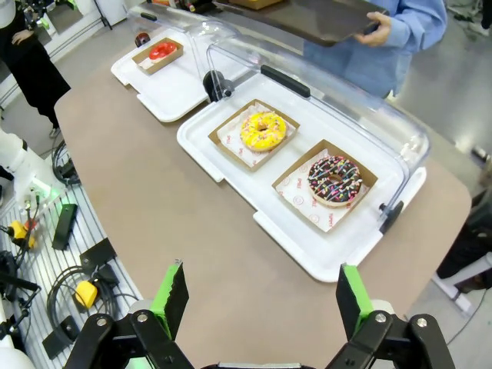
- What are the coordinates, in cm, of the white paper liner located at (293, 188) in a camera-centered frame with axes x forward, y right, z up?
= (50.0, 8.4, 0.5)
